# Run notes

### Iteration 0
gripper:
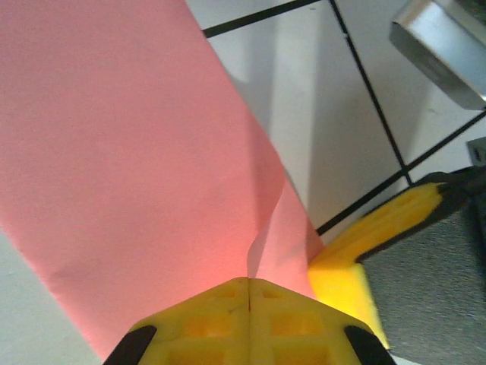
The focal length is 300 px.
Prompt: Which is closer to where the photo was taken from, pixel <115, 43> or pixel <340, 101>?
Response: Pixel <115, 43>.

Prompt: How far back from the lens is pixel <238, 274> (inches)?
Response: 4.9 inches.

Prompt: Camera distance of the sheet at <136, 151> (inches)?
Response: 4.4 inches.

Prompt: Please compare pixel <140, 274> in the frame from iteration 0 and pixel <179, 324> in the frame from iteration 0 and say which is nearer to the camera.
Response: Pixel <179, 324> in the frame from iteration 0.

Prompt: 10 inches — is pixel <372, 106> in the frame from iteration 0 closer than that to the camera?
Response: Yes.


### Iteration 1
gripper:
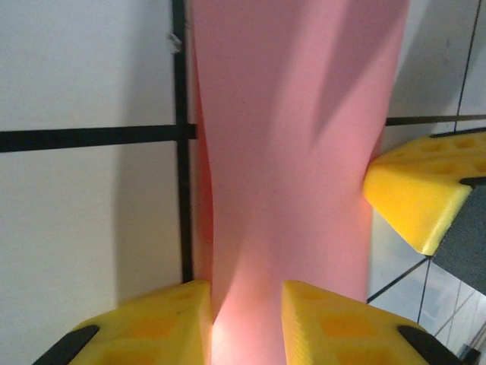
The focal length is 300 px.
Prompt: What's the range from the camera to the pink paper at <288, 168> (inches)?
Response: 4.1 inches.


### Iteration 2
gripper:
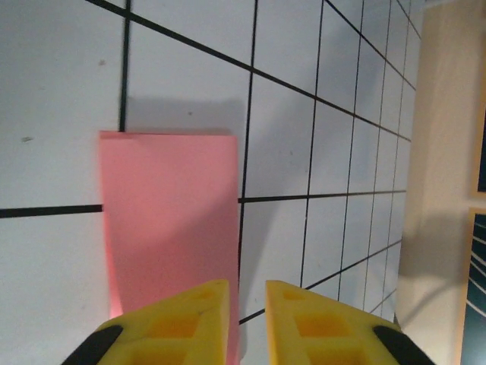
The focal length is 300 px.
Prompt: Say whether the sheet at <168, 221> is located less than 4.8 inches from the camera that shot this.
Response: No.

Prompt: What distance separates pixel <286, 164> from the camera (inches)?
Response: 10.7 inches.


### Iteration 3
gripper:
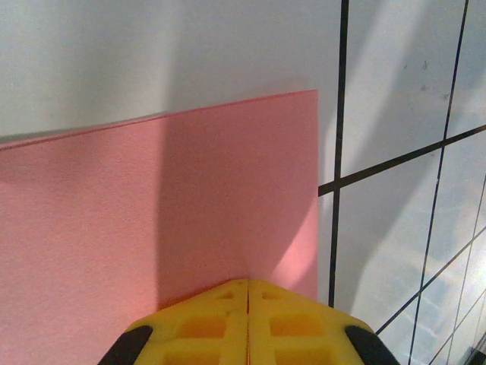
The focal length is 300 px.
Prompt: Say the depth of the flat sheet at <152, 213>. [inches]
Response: 2.7 inches.

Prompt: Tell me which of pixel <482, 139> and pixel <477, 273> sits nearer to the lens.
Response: Pixel <482, 139>.

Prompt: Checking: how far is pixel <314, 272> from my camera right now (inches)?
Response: 4.5 inches.

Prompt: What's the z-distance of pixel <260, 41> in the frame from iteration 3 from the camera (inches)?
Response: 3.0 inches.


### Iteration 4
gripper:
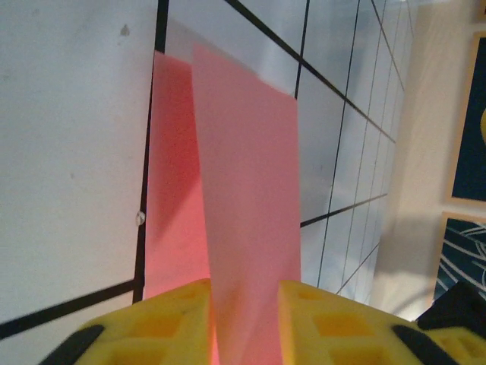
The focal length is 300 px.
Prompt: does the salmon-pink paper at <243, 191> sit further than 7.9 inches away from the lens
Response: No.

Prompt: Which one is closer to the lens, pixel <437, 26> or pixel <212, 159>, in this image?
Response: Pixel <212, 159>.

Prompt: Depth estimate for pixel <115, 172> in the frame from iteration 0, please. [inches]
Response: 4.3 inches.

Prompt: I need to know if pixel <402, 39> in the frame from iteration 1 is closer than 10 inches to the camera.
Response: Yes.

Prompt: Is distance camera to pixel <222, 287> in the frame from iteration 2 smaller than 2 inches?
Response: No.

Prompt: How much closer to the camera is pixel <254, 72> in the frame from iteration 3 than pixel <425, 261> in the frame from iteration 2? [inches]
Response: 22.0 inches.

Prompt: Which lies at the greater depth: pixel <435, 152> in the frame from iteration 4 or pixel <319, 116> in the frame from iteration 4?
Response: Pixel <435, 152> in the frame from iteration 4.

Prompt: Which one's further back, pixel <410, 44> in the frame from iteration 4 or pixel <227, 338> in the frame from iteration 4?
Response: Pixel <410, 44> in the frame from iteration 4.

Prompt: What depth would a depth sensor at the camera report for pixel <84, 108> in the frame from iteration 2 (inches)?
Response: 5.6 inches.

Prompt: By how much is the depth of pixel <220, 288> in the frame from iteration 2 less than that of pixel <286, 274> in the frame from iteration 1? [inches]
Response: 1.4 inches.

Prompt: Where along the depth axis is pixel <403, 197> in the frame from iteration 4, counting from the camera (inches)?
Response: 24.8 inches.

